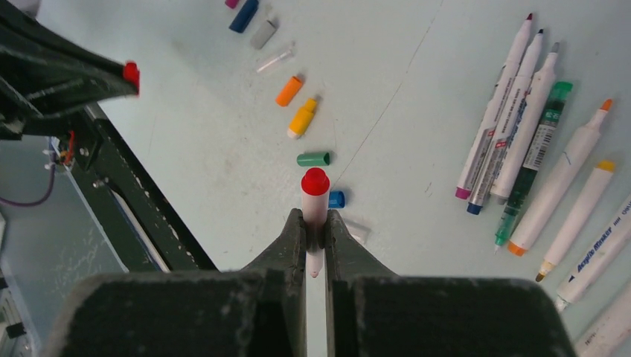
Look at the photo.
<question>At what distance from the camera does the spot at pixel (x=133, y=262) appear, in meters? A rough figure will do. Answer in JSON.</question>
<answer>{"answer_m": 0.45}</answer>
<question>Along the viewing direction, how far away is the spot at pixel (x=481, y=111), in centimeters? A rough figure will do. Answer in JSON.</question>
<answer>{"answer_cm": 23}</answer>
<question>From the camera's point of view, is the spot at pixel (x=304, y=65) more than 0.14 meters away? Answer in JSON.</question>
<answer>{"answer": true}</answer>
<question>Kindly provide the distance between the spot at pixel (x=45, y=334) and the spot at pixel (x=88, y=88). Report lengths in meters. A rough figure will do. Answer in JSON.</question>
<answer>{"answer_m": 0.31}</answer>
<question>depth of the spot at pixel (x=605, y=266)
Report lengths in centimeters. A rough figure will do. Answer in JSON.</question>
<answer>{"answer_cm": 19}</answer>
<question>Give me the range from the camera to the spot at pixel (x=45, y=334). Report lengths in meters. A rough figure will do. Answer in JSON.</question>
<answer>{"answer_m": 0.03}</answer>
